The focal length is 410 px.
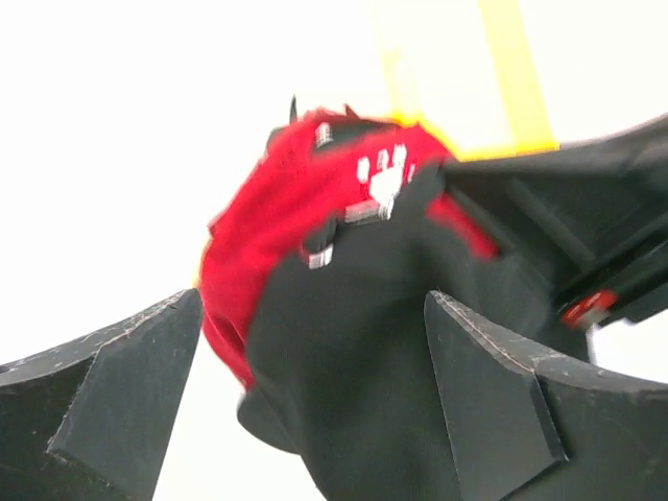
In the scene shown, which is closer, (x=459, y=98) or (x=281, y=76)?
(x=281, y=76)

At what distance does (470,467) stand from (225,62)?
0.428 m

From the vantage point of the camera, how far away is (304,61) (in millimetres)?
464

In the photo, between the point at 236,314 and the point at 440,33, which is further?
the point at 440,33

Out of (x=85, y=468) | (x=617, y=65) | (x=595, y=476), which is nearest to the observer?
(x=595, y=476)

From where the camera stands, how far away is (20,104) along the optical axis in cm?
33.1

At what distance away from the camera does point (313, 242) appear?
0.195 metres

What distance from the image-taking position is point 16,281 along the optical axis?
31.6 centimetres

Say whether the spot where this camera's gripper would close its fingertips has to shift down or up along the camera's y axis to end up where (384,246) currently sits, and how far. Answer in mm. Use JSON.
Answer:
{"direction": "up", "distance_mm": 20}

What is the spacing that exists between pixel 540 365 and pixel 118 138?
1.261 feet

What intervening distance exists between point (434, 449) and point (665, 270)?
115mm

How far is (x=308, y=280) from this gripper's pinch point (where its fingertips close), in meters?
0.042

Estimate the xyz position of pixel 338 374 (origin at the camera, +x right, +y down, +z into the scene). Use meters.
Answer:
(0.006, 0.053, 0.182)

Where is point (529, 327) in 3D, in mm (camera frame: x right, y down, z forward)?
(92, 33, 183)

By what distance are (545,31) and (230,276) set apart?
764 mm

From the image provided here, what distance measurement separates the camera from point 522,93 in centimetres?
64.8

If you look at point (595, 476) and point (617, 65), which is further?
point (617, 65)

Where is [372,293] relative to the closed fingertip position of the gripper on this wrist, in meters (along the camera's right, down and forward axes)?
(0.026, 0.001, 0.034)

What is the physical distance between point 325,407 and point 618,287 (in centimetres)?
13.1

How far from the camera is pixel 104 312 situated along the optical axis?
13.46 inches

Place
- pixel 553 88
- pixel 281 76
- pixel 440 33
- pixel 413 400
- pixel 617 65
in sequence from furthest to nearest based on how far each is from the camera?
pixel 553 88 > pixel 617 65 > pixel 440 33 > pixel 281 76 > pixel 413 400

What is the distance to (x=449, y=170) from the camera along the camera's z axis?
0.200 meters

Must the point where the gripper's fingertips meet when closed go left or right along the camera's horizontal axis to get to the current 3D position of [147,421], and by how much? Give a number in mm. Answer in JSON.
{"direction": "left", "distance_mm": 41}

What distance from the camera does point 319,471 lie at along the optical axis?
178mm

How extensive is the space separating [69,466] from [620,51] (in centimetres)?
79.8

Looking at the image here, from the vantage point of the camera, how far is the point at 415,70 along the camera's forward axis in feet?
1.783

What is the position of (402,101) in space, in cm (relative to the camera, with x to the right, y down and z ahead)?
(9.8, -19.7, 52.6)
